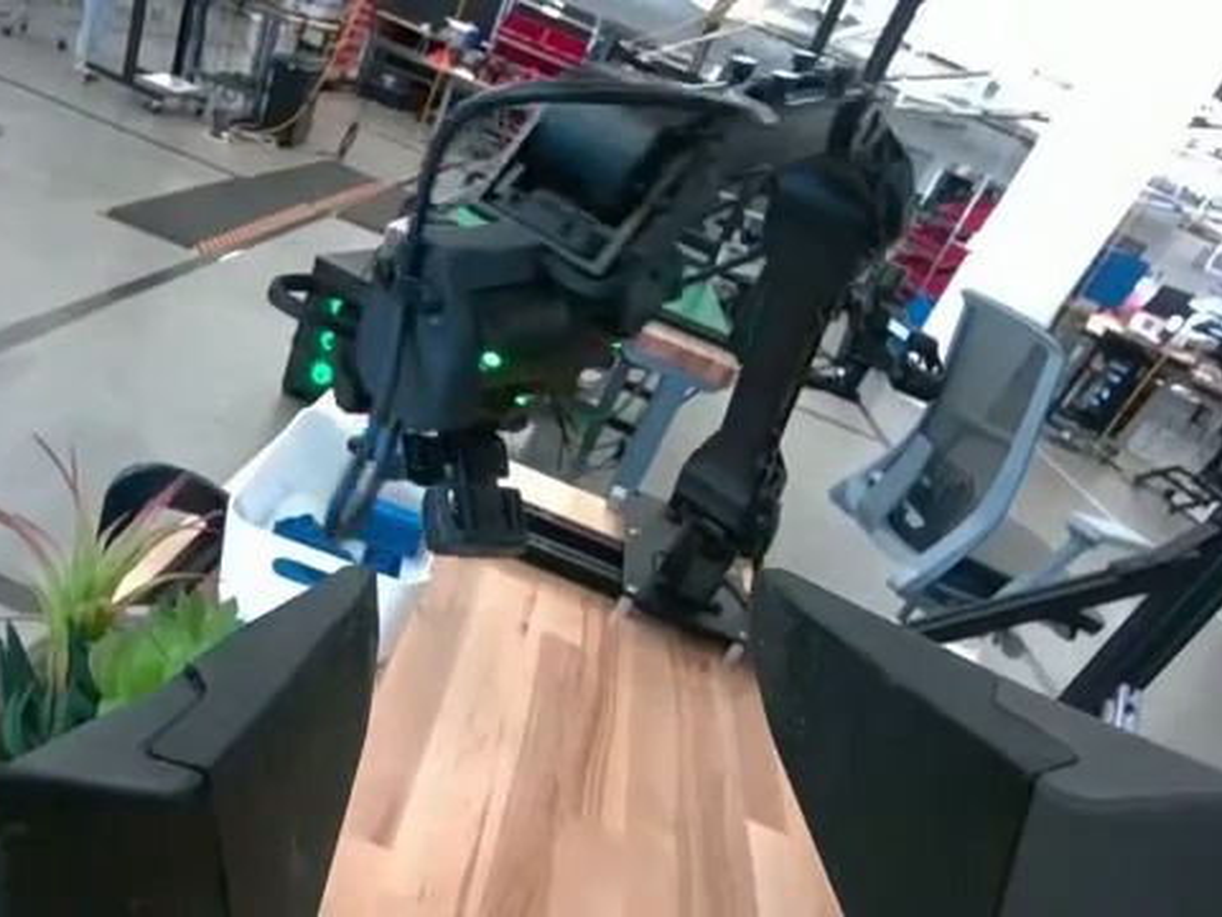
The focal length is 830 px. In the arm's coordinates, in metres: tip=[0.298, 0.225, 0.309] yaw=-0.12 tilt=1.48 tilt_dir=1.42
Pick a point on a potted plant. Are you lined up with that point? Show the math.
Potted plant: pixel (110, 648)
Going straight down, the gripper lands: below the image
Offset right in the image ≈ -0.105 m
Offset up in the image ≈ 0.141 m
Image right, in the arm's axes = (cos(yaw), sin(yaw)) = (cos(-0.12), sin(-0.12)) = (0.993, -0.120)
Image up, in the arm's axes = (-sin(yaw), cos(yaw)) = (0.120, 0.993)
Move = offset right × image right + offset up × image up = -0.105 × (0.993, -0.120) + 0.141 × (0.120, 0.993) = (-0.087, 0.153) m
New position = tip + move = (0.298, 0.225) + (-0.087, 0.153) = (0.211, 0.378) m
Length of the move = √((-0.087)² + 0.153²) = 0.176 m
Lined up (within 0.02 m)? 0.176 ≥ 0.02, so no
